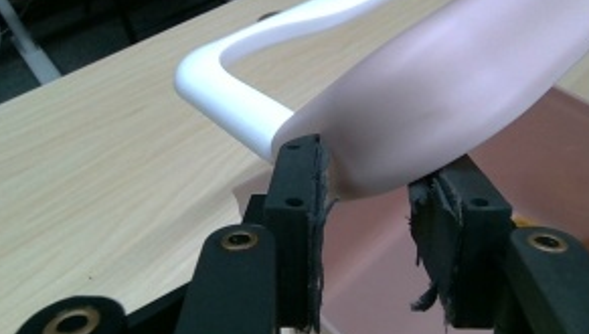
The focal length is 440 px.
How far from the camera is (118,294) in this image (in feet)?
1.121

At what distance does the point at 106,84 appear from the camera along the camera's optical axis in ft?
1.668

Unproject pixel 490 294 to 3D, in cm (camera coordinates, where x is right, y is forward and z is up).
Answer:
(3.5, 7.6, -2.3)

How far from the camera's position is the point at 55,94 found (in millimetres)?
501

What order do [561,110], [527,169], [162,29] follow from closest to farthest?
[561,110]
[527,169]
[162,29]

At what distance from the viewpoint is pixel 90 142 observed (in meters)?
0.448

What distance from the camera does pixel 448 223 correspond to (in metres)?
0.077

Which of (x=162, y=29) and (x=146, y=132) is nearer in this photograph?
(x=146, y=132)

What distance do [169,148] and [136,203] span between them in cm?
6.5

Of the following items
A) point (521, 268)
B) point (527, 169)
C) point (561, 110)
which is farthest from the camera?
point (527, 169)

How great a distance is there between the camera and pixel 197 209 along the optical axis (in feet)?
1.267

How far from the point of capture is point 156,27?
1759 mm

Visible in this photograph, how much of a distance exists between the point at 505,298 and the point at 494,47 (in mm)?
45

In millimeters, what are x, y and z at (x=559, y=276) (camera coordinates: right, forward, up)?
(38, 60, -16)

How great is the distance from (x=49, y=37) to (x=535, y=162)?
6.134 feet

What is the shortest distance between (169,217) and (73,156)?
0.422 ft

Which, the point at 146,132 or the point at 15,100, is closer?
the point at 146,132

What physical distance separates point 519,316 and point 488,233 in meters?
0.014

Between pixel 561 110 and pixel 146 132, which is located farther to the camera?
pixel 146 132

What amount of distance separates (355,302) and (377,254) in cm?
4.4

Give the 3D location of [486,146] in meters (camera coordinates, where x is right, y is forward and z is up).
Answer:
(0.155, 0.341, 0.016)

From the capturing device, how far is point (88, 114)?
1.562 ft

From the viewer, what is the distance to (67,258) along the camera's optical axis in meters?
0.366
